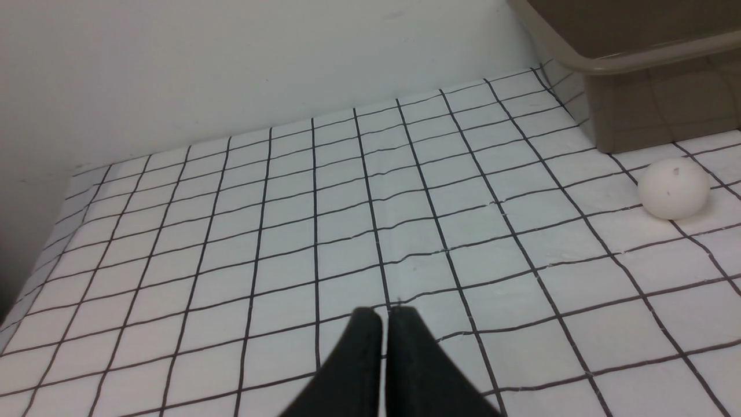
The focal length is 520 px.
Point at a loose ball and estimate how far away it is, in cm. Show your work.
Position in the image: (674, 188)
Edge pixels: (670, 158), (678, 219)
Span in the image = sqrt((678 - 670)^2 + (219 - 158)^2) = 62 px
True span: about 4.0 cm
Depth = focal length * true span / span in the image = 520 * 4.0 / 62 = 33.5 cm
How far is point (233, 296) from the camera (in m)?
0.386
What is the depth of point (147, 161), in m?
0.598
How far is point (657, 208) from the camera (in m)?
0.342
